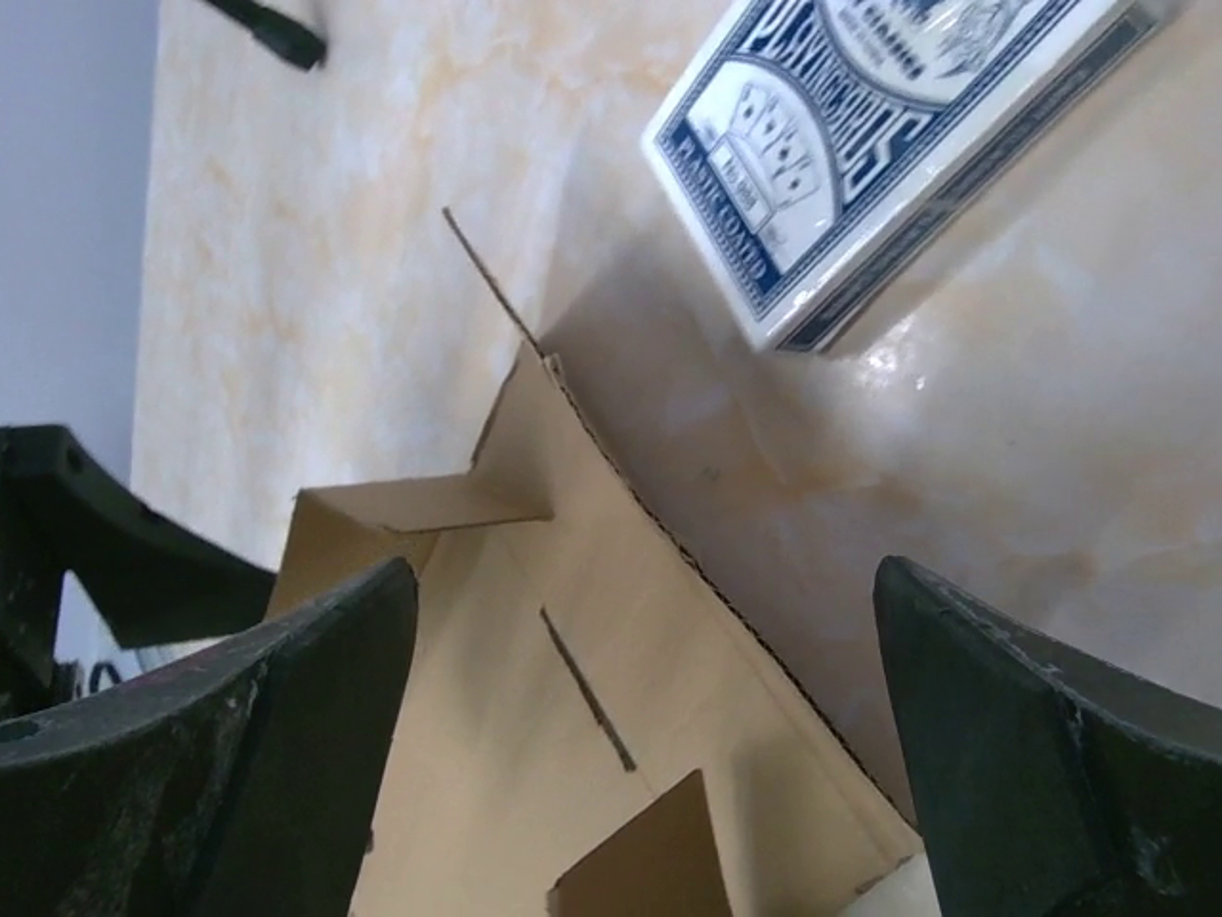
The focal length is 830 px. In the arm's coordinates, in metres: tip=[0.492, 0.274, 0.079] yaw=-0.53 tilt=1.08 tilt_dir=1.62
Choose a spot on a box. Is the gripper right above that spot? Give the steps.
Box: at (848, 113)
Where the gripper would land: (828, 547)
Gap right in the picture ≈ 0.020 m
Gap up in the picture ≈ 0.087 m
Picture right, in the arm's axes = (cos(yaw), sin(yaw)) = (cos(-0.53), sin(-0.53)) = (0.863, -0.506)
Picture up, in the arm's axes = (-sin(yaw), cos(yaw)) = (0.506, 0.863)
Move = gap right × picture right + gap up × picture up = 0.020 × (0.863, -0.506) + 0.087 × (0.506, 0.863) = (0.061, 0.065) m
Target = tip + move = (0.492, 0.274) + (0.061, 0.065) = (0.553, 0.339) m
Distance to move = √(0.061² + 0.065²) = 0.089 m
Lined up (within 0.02 m)? 0.089 ≥ 0.02, so no
